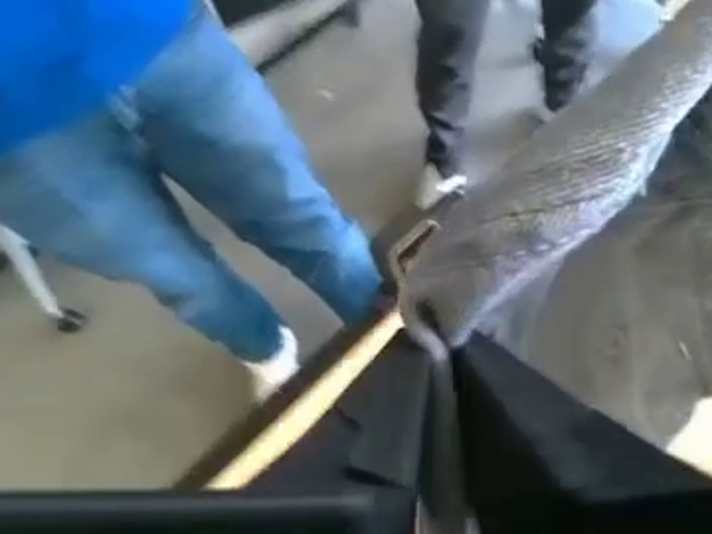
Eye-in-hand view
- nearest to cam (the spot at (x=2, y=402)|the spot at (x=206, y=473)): spot at (x=206, y=473)
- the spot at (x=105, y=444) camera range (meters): 1.48
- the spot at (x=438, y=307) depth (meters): 0.10
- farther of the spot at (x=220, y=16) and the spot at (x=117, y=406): spot at (x=220, y=16)
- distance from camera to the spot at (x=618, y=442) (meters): 0.07
